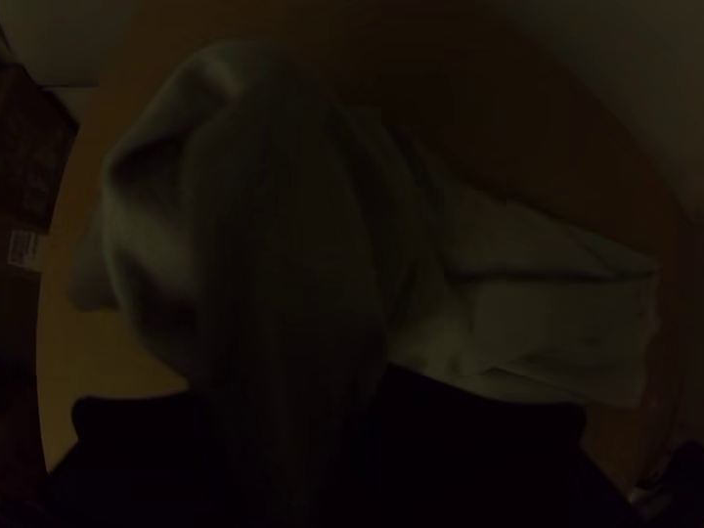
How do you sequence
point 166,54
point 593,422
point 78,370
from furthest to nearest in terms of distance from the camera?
point 593,422, point 166,54, point 78,370

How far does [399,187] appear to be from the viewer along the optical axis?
0.18 metres

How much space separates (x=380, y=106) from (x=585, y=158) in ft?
0.87

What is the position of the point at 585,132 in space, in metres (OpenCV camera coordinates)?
(0.285, -0.159, 0.315)

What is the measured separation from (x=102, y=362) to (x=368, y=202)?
0.546ft

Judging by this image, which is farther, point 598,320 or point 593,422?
point 593,422

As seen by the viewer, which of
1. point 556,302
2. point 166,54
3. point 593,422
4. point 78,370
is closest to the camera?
point 78,370

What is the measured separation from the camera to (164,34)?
16.2 centimetres

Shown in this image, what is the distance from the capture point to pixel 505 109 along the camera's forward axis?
10.11 inches

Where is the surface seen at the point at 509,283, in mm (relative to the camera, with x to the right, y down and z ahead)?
(101, 12, 201)

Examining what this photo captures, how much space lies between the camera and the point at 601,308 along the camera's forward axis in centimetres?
23.3

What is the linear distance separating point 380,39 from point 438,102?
66 millimetres

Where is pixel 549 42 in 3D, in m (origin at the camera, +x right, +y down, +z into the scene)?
(0.262, -0.286, 0.312)

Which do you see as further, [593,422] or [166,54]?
[593,422]

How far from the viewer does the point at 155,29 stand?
160mm

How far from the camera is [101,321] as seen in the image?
141mm

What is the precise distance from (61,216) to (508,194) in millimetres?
295

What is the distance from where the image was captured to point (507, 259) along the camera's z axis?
202 mm

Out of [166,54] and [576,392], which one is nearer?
[166,54]

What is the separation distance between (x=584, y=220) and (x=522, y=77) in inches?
6.24

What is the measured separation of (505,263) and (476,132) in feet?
0.36

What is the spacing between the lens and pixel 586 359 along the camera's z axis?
22.8 centimetres

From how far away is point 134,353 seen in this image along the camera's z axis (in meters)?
0.15
